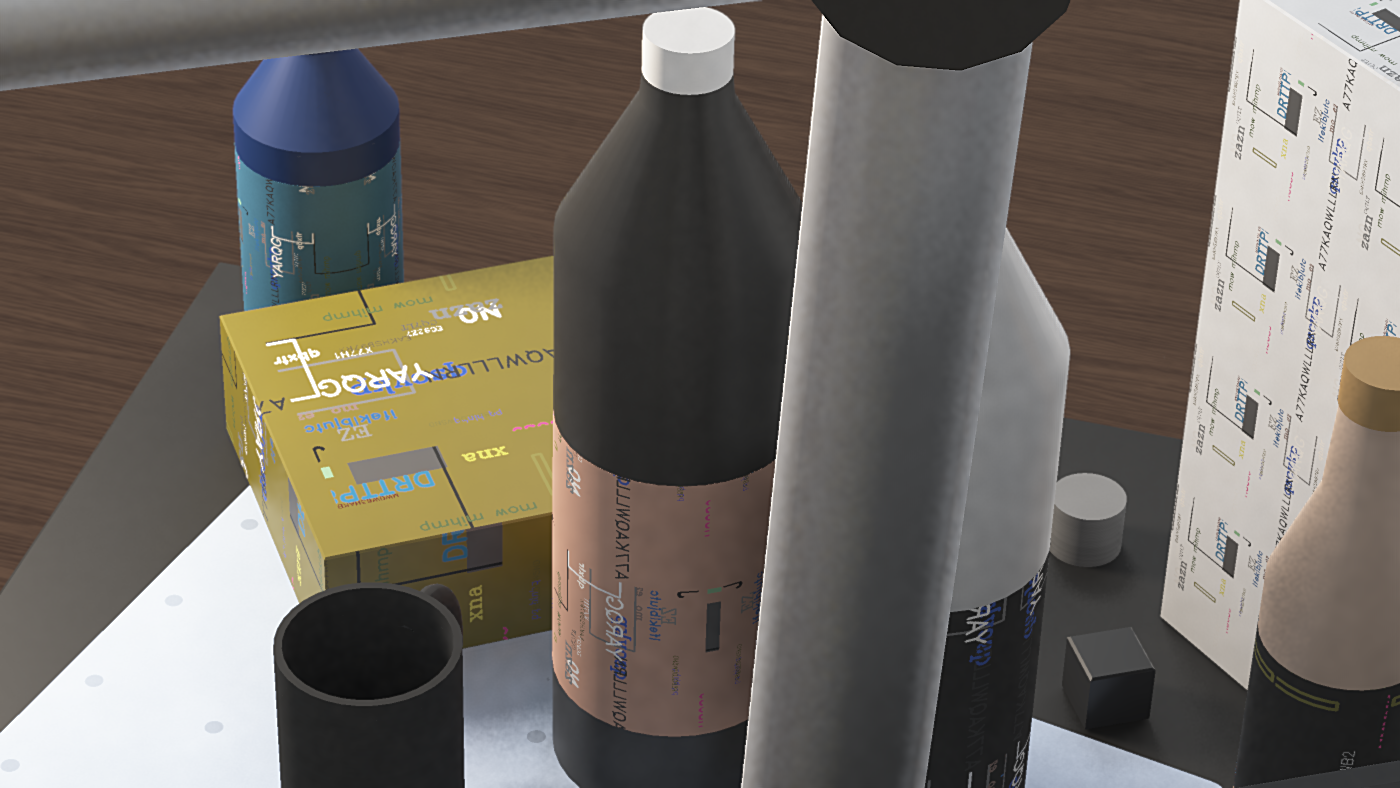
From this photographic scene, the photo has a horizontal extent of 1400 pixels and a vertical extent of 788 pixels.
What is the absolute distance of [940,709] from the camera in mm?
1274

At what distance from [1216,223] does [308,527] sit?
0.358 meters

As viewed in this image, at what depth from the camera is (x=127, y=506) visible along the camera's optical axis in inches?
60.24

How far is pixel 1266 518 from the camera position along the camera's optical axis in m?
1.409

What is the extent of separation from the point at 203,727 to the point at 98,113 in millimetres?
2099

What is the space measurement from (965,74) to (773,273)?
0.427 m

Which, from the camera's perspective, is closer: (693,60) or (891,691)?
(891,691)

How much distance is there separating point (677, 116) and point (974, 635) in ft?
0.650

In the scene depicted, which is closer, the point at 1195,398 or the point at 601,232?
the point at 601,232

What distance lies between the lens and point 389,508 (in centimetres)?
143.7

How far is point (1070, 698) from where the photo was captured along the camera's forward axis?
4.750 feet

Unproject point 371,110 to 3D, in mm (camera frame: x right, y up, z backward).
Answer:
(-134, 115, -1540)

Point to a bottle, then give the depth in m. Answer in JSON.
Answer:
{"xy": [317, 179], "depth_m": 1.538}

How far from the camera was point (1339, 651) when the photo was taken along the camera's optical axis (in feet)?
4.186

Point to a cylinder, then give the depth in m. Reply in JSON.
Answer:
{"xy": [1087, 520], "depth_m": 1.501}

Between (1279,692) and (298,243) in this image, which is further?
(298,243)

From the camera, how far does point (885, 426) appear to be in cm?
89.4

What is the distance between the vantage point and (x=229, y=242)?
329.7 centimetres

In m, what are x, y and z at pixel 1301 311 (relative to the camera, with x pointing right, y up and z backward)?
(0.214, 0.029, -1.350)
